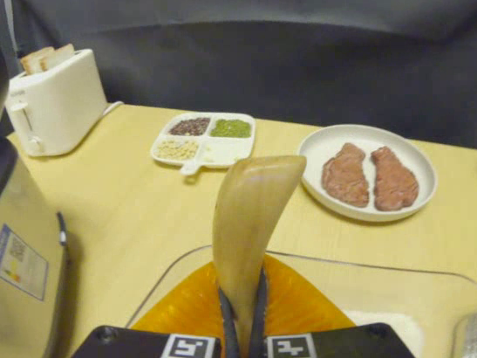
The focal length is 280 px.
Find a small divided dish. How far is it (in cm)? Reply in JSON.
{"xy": [220, 150], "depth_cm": 43.5}
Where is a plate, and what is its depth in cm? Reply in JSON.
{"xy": [324, 141], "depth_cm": 43.0}
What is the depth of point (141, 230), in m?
0.31
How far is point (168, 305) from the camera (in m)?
0.09
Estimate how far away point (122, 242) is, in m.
0.29
